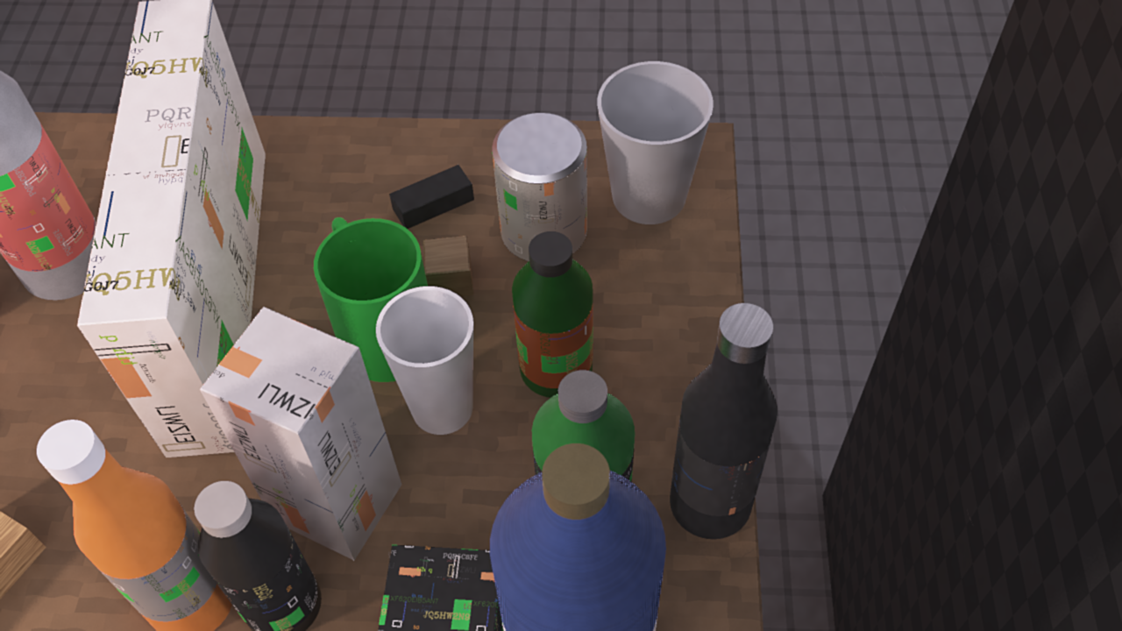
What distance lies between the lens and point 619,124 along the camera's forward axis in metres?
0.96

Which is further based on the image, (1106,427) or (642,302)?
(642,302)

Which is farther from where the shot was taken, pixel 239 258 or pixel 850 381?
pixel 850 381

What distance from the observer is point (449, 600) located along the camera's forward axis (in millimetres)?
726

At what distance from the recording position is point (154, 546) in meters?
0.67

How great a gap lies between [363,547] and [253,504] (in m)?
0.15

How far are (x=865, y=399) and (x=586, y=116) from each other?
93.0 cm

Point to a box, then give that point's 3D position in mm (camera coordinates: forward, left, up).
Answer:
[175, 225], at (755, 256, 60)

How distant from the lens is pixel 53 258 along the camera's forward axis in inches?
35.72

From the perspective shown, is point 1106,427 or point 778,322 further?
point 778,322

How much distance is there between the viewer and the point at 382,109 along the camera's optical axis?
2173mm

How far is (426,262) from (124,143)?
0.797ft

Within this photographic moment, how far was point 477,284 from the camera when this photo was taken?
0.95 m

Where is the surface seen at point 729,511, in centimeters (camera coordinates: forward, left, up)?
(77.7, -11.5, -13.4)

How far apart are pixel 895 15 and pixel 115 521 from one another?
2020 mm

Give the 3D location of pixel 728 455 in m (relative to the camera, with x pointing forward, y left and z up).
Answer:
(0.707, -0.104, -0.087)

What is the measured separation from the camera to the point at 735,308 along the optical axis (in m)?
0.65

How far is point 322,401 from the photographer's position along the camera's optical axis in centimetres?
66.8
